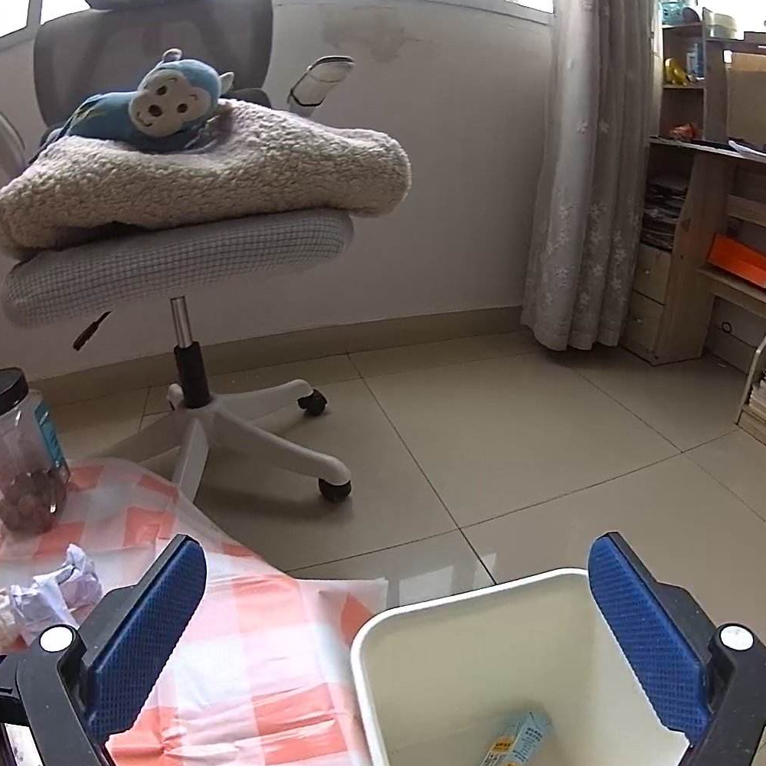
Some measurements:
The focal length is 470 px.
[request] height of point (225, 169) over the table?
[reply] 0.314 m
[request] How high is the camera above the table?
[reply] 0.315 m
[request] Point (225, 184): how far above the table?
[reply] 0.297 m
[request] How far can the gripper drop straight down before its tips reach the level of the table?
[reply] 0.218 m
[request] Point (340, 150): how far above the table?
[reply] 0.328 m
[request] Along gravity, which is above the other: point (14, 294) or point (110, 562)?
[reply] Point (14, 294)
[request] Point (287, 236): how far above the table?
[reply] 0.227 m
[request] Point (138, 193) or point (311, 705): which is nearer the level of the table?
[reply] Point (311, 705)
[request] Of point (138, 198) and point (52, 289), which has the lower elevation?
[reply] Point (52, 289)
